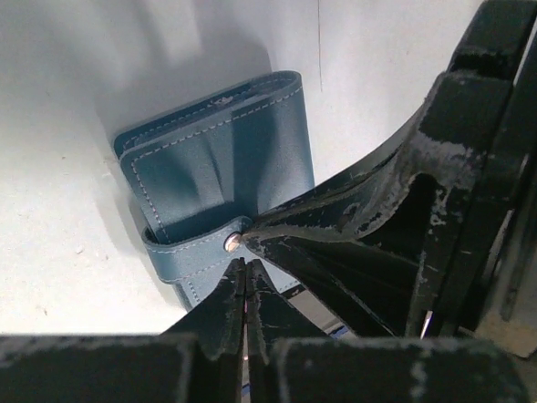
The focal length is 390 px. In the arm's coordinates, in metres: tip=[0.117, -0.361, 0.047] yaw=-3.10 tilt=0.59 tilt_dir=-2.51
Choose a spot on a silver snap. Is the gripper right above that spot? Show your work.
Silver snap: pixel (232, 241)
Where the gripper would land: (223, 242)
Gap right in the image ≈ 0.004 m
Gap up in the image ≈ 0.000 m
Image right, in the arm's axes = (cos(yaw), sin(yaw)) = (cos(-3.10), sin(-3.10)) = (-0.999, -0.042)
Image up, in the arm's axes = (-sin(yaw), cos(yaw)) = (0.042, -0.999)
Move = gap right × image right + gap up × image up = 0.004 × (-0.999, -0.042) + 0.000 × (0.042, -0.999) = (-0.004, 0.000) m
New position = tip + move = (0.117, -0.361) + (-0.004, 0.000) = (0.113, -0.361) m
Distance to move = √((-0.004)² + 0.000²) = 0.004 m
Lined up (within 0.02 m)? 0.004 < 0.02, so yes
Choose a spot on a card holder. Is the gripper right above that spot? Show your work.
Card holder: pixel (217, 161)
Where the gripper would land: (223, 242)
Gap right in the image ≈ 0.000 m
Gap up in the image ≈ 0.036 m
Image right, in the arm's axes = (cos(yaw), sin(yaw)) = (cos(-3.10), sin(-3.10)) = (-0.999, -0.042)
Image up, in the arm's axes = (-sin(yaw), cos(yaw)) = (0.042, -0.999)
Move = gap right × image right + gap up × image up = 0.000 × (-0.999, -0.042) + 0.036 × (0.042, -0.999) = (0.002, -0.036) m
New position = tip + move = (0.117, -0.361) + (0.002, -0.036) = (0.119, -0.397) m
Distance to move = √(0.002² + (-0.036)²) = 0.036 m
Lined up (within 0.02 m)? 0.036 ≥ 0.02, so no
